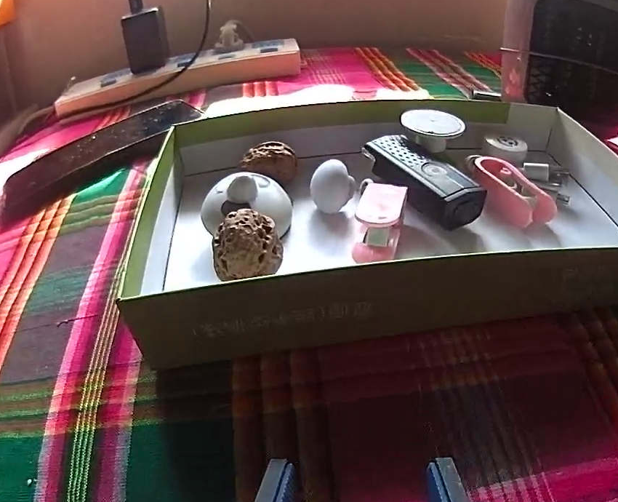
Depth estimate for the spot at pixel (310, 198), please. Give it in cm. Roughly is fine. ~23 cm
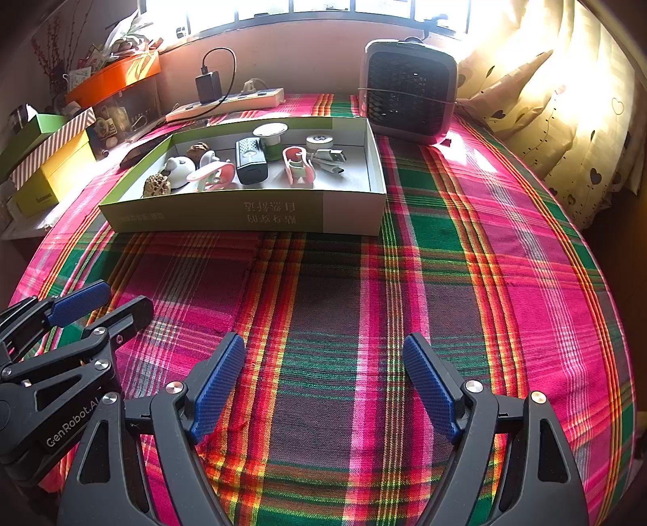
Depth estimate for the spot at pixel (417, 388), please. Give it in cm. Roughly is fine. ~9 cm
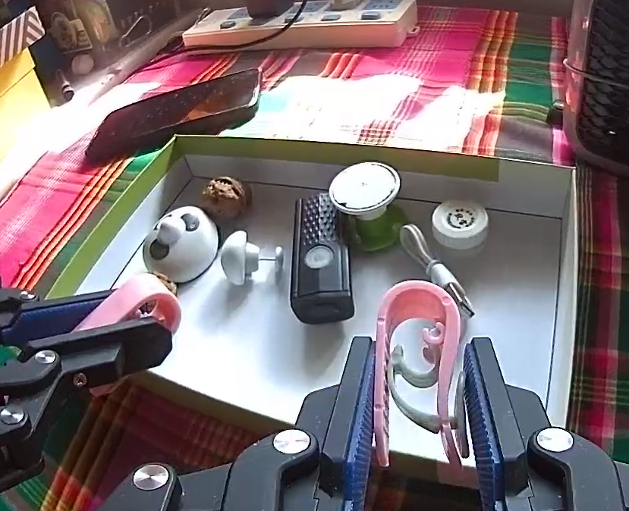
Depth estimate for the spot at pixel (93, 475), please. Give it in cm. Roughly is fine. ~19 cm
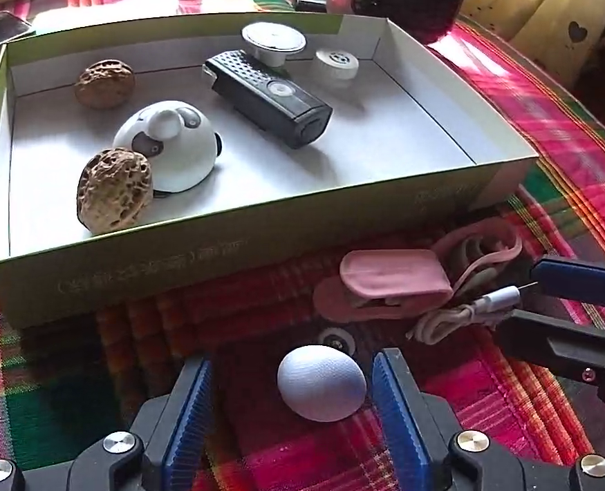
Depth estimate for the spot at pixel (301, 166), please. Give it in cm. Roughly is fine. ~19 cm
